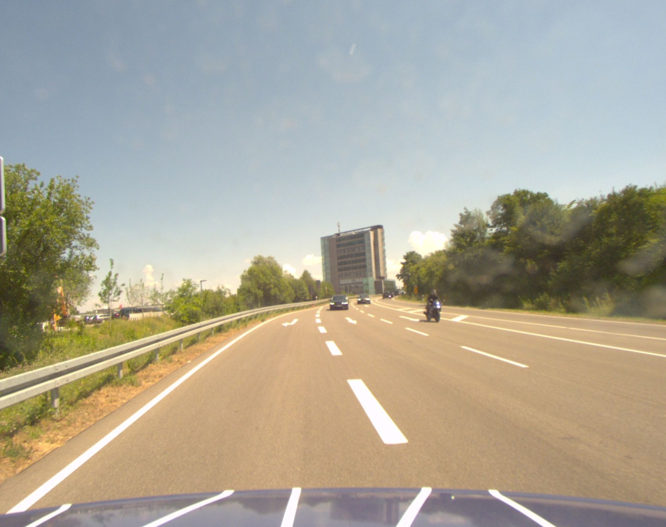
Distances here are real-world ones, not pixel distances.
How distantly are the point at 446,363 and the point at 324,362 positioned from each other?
111 inches

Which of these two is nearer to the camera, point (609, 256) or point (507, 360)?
point (507, 360)

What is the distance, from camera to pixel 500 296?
35667 millimetres

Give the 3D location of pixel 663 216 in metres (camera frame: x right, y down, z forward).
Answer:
(16.46, -2.22, 21.38)

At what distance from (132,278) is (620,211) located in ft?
181

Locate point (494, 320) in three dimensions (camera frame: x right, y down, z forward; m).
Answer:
(8.33, 3.07, 20.93)

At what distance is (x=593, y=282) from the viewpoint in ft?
81.9

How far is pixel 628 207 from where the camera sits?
2369 centimetres

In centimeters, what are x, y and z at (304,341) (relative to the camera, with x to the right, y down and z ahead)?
(-110, 285, 1369)

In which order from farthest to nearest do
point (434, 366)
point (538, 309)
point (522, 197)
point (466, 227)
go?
point (466, 227), point (522, 197), point (538, 309), point (434, 366)

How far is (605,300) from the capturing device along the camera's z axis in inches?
938

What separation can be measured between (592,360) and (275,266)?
61.1 metres

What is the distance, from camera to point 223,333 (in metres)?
16.2

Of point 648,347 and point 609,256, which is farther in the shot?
point 609,256

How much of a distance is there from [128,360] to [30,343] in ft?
32.5

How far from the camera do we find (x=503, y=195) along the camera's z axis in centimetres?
3966

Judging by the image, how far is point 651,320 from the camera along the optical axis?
18607 millimetres

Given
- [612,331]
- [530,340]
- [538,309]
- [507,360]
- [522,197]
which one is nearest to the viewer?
[507,360]

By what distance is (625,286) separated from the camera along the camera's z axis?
23.2 metres

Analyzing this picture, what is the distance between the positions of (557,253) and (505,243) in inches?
224

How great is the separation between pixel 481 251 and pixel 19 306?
38655 mm

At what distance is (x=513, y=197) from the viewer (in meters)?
35.7

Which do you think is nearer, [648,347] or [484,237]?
[648,347]
